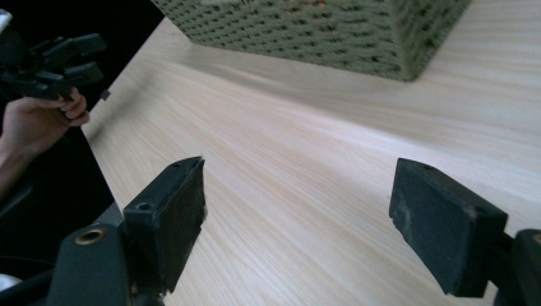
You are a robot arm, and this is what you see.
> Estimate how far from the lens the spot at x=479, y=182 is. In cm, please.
14.5cm
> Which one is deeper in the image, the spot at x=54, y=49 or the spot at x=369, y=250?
the spot at x=54, y=49
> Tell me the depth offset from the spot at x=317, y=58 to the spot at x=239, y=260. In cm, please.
-4.2cm
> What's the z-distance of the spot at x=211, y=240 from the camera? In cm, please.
23.2cm
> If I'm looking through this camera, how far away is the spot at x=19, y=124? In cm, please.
41.6cm
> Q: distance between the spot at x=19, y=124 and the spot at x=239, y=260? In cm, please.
43.0cm
